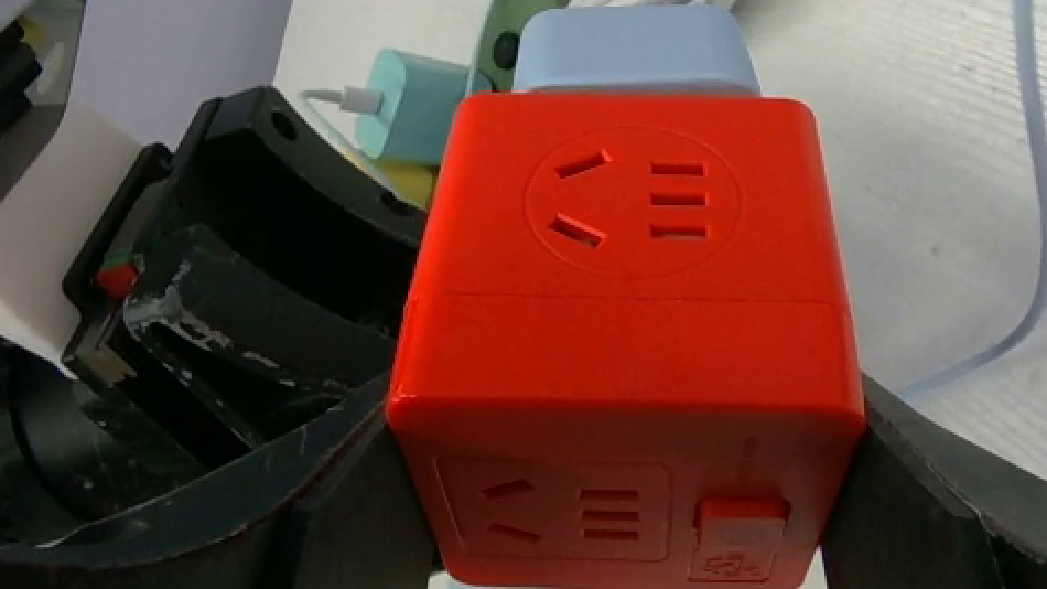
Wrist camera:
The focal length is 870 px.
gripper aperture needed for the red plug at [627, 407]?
5.7 centimetres

